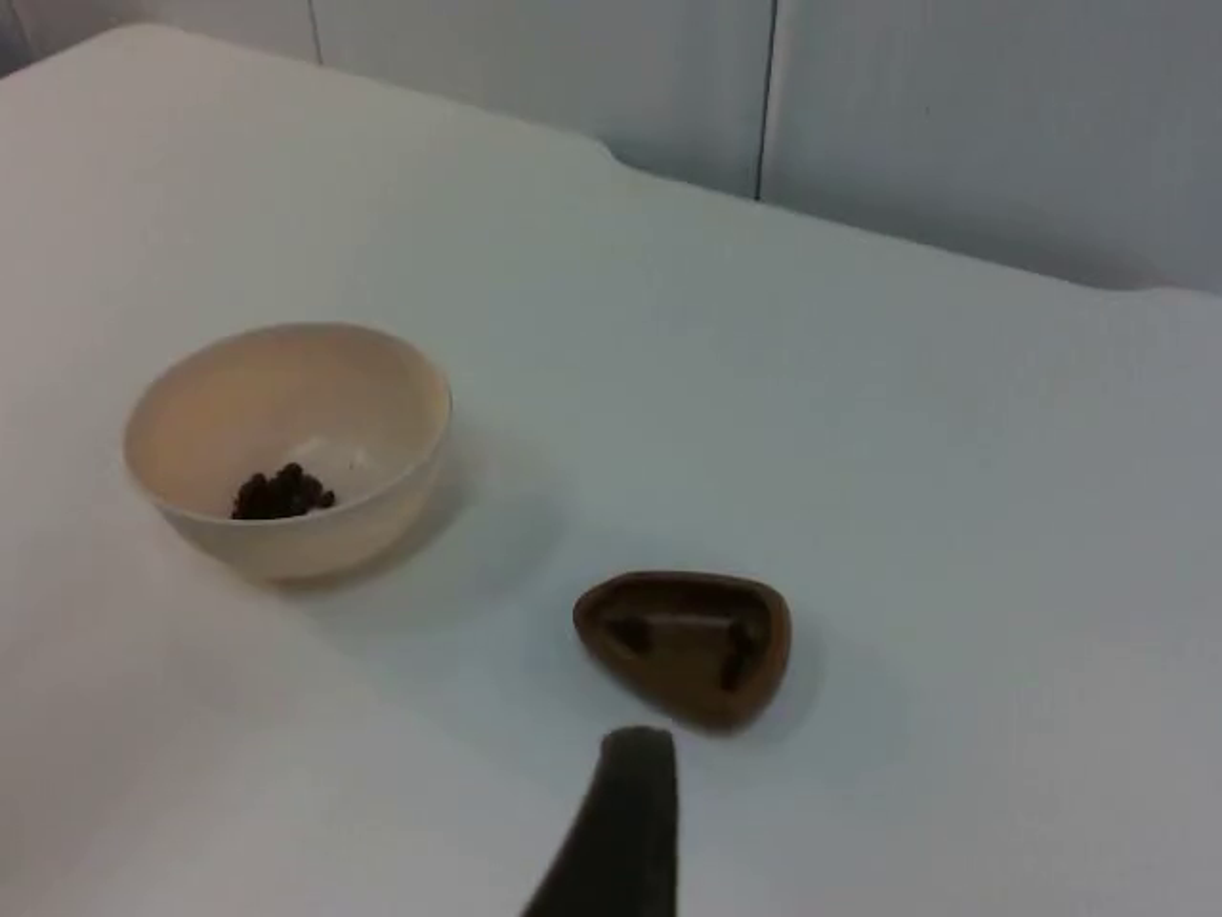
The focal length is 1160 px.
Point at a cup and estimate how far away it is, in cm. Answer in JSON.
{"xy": [686, 648], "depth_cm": 51.5}
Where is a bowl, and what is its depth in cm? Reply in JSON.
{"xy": [289, 446], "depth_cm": 60.3}
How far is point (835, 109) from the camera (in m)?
0.77
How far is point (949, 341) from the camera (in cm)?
68.9
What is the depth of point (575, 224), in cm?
79.2
